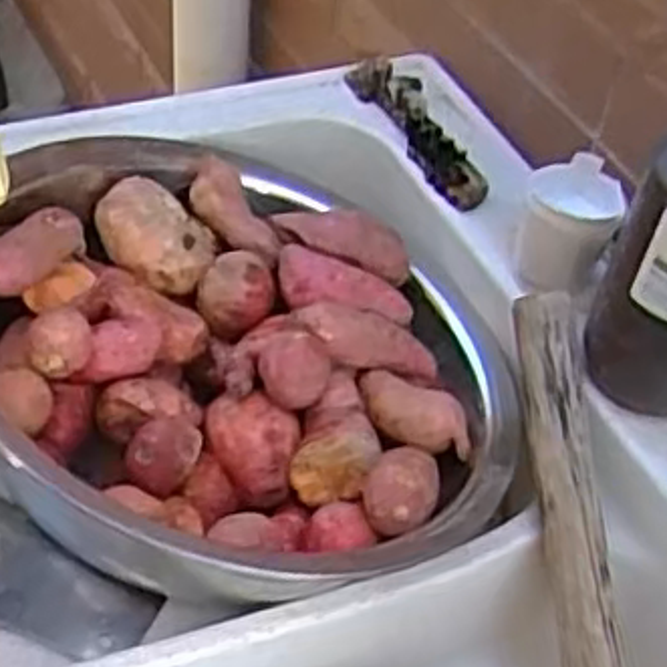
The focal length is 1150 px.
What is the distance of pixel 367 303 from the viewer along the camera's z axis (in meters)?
0.712

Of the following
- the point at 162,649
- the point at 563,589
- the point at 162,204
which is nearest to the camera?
the point at 162,649

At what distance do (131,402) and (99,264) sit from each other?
0.365 ft

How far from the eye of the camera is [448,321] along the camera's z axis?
74.2 cm

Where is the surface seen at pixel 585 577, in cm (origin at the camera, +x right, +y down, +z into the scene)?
(13.8, 13.4, 62.9)

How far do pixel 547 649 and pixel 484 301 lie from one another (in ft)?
0.734

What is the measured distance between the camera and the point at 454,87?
845 millimetres

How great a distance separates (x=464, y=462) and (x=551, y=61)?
28.5cm

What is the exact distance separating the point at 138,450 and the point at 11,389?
0.075 metres

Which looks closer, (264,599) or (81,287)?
(264,599)

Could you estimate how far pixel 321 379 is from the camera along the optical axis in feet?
2.178

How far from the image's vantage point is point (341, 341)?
2.214 ft

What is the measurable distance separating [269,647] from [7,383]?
0.197 metres

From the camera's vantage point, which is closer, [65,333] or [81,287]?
[65,333]

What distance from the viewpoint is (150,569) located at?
0.591 m

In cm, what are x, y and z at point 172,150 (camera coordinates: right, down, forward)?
(-10.6, -12.0, 76.1)

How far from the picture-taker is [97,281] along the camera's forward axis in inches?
26.77

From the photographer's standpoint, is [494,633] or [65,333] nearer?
[65,333]

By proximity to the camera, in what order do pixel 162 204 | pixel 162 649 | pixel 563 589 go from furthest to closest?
pixel 162 204, pixel 563 589, pixel 162 649

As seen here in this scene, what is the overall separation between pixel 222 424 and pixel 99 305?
0.328 feet

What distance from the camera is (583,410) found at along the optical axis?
2.099ft

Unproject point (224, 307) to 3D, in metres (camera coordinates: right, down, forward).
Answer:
(-0.066, -0.016, 0.698)

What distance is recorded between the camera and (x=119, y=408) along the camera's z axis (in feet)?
2.093
